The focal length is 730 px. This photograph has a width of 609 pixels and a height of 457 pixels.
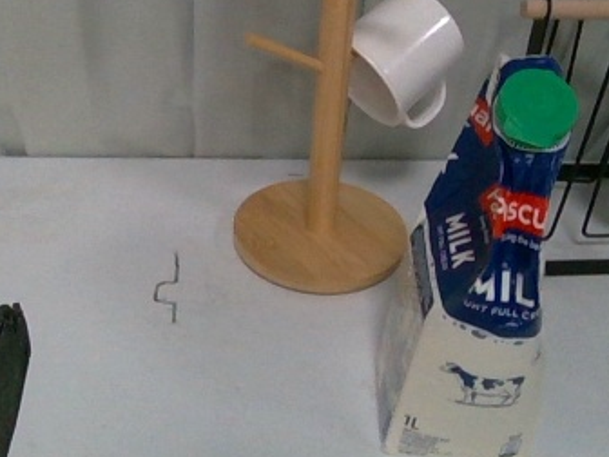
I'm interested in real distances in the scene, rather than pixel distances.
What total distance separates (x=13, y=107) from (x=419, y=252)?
36.3cm

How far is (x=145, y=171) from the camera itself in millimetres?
603

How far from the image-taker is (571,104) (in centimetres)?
28.4

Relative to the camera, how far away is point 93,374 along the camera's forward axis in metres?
0.425

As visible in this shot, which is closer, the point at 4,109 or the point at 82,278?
the point at 82,278

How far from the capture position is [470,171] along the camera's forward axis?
33.4 cm

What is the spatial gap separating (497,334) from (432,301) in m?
0.035

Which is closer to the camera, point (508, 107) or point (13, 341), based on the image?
point (13, 341)

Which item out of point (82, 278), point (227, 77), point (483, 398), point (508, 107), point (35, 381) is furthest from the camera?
point (227, 77)

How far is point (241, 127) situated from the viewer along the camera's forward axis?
59.2 cm

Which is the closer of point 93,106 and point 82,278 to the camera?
point 82,278

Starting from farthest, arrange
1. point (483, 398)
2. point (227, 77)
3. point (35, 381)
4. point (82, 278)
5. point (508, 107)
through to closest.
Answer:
point (227, 77) → point (82, 278) → point (35, 381) → point (483, 398) → point (508, 107)

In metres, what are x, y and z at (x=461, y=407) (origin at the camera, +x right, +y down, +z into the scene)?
(0.074, 0.084, 0.360)

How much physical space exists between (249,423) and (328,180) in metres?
0.173

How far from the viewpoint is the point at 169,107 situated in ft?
1.881

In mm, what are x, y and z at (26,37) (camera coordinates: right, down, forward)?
(-206, -141, 510)

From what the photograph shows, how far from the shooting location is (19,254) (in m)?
0.505

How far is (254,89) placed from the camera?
56.2cm

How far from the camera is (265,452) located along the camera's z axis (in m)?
0.393

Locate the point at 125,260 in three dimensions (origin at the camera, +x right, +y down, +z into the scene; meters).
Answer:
(-0.127, 0.022, 0.510)

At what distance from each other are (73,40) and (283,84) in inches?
6.45

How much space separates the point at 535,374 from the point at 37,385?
10.59 inches

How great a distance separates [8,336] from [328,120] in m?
0.391
